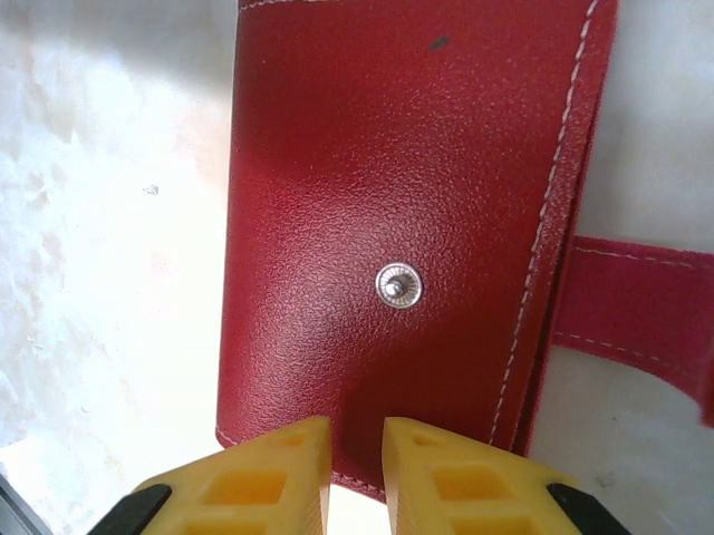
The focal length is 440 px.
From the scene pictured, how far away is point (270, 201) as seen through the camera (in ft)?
0.296

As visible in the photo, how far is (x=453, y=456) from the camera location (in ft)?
0.237

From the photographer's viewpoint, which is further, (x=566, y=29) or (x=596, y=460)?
(x=596, y=460)

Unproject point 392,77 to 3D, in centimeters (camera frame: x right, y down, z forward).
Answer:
(0.6, -3.3, 7.5)

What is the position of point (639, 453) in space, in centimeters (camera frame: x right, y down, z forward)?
(5.3, 3.4, 8.1)

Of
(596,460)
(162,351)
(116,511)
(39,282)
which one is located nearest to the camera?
(116,511)

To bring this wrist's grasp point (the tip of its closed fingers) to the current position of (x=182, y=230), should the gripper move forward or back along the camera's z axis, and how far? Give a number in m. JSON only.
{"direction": "forward", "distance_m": 0.039}

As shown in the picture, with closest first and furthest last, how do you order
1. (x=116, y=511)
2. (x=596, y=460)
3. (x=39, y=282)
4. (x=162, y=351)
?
(x=116, y=511), (x=596, y=460), (x=162, y=351), (x=39, y=282)

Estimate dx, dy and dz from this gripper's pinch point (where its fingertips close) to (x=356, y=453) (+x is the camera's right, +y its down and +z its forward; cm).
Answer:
(-0.1, 0.3, 0.0)

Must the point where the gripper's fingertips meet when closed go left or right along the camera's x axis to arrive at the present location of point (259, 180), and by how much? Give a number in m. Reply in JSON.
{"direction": "left", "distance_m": 0.021}

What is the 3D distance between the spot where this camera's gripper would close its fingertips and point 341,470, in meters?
0.010

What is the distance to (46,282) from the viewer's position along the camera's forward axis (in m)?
0.175

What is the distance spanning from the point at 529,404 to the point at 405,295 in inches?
1.17

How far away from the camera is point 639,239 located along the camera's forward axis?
0.077m

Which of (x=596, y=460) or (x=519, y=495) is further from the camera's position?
(x=596, y=460)

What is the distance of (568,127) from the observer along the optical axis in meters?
0.066

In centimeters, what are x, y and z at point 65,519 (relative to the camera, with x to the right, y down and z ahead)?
(-12.9, 11.0, 19.3)

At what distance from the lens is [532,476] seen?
66 mm

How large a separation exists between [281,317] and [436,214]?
0.131 ft

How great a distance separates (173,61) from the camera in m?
0.125

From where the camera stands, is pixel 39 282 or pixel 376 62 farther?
pixel 39 282

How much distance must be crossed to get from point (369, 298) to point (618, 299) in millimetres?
43

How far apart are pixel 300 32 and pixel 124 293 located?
0.111 meters

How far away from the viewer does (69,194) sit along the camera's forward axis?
159 millimetres

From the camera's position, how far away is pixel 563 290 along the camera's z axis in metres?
0.076

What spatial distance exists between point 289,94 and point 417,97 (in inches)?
1.02
